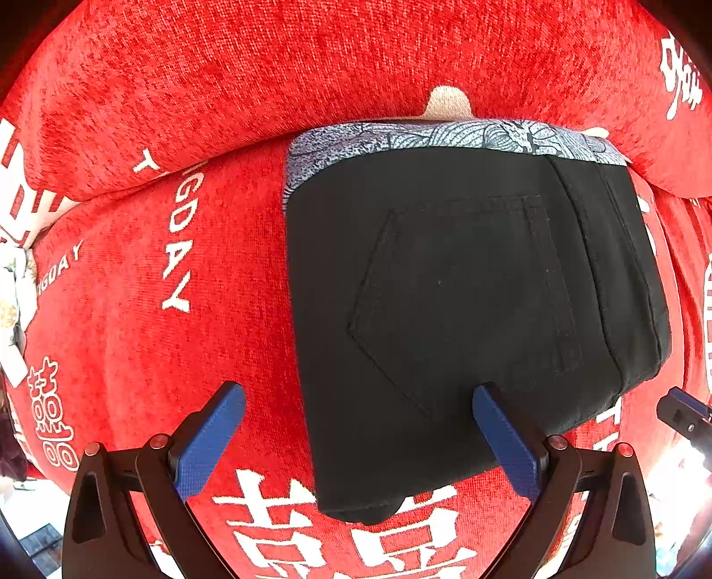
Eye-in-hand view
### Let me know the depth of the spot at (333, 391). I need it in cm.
11.3 cm

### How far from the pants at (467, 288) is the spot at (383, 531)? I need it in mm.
184 mm

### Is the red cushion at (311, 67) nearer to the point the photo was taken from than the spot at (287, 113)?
yes

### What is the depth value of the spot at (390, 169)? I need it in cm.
11.7 cm

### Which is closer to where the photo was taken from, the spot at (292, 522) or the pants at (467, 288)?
the pants at (467, 288)

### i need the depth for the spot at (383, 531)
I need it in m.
0.154 m

